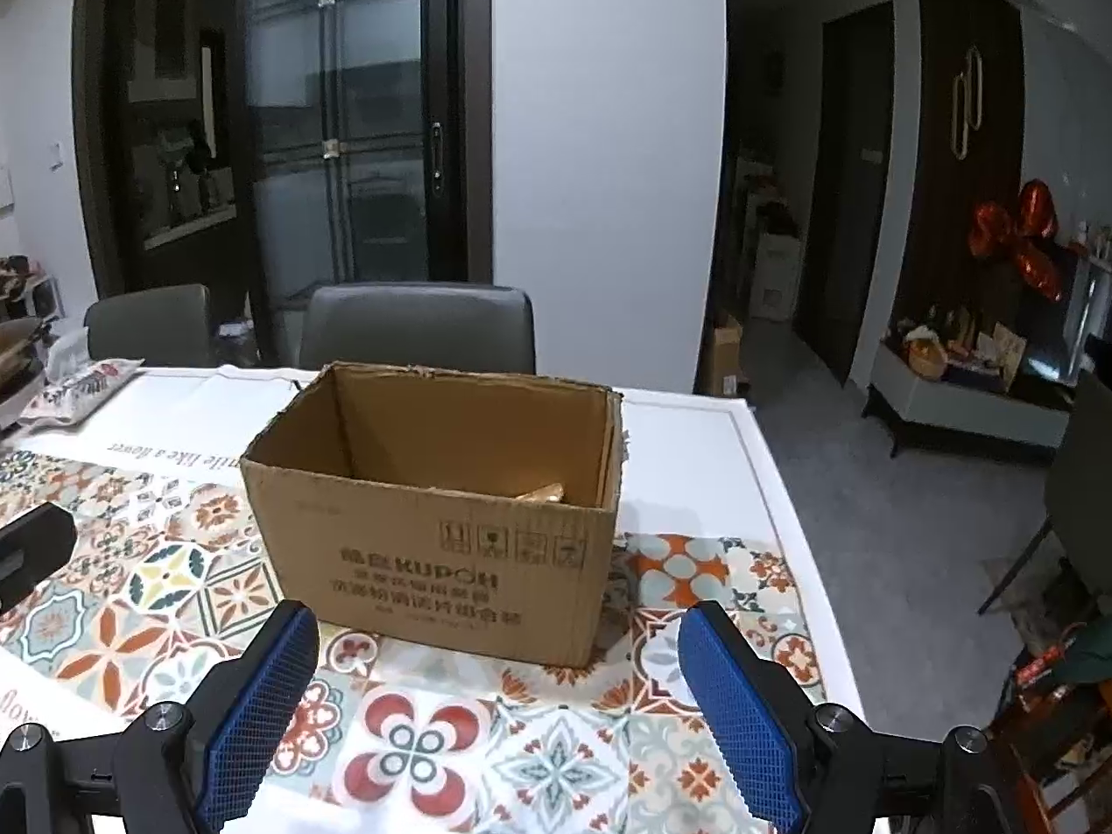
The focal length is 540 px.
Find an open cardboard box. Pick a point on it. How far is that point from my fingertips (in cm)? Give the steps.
Where the fingertips would meet: at (502, 603), depth ≈ 12.9 cm
Open cardboard box: at (437, 543), depth ≈ 31.0 cm
Forward = object depth - fingertip depth = 31.0 - 12.9 = 18.1 cm
Right of the fingertips ≈ -3.7 cm
Down from the fingertips ≈ 1.5 cm
Distance = √(forward² + right² + down²) = √(18.1² + (-3.7)² + 1.5²) = 18.5 cm
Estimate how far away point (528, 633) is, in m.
0.343
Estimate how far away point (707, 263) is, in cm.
132.0
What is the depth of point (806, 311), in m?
2.953
